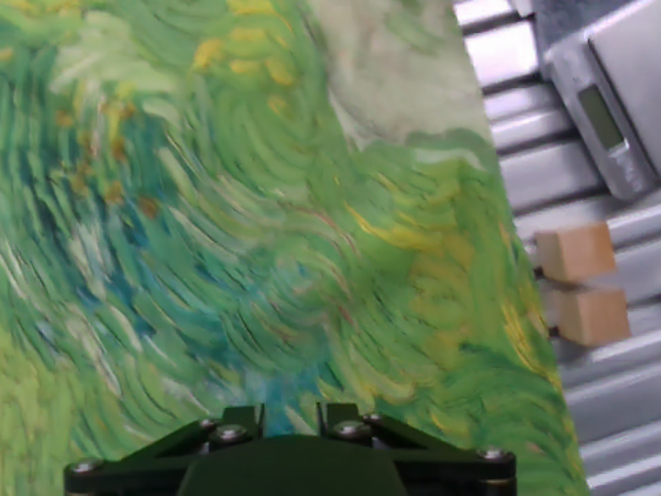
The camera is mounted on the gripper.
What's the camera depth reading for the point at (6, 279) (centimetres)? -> 35.7 centimeters.
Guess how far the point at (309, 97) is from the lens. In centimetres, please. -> 37.5 centimeters.
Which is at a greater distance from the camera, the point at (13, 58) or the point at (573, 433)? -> The point at (573, 433).
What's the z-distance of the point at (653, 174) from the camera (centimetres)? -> 39.1 centimeters.
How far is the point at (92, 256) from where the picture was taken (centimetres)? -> 36.2 centimeters.
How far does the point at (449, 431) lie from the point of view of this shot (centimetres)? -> 39.3 centimeters.
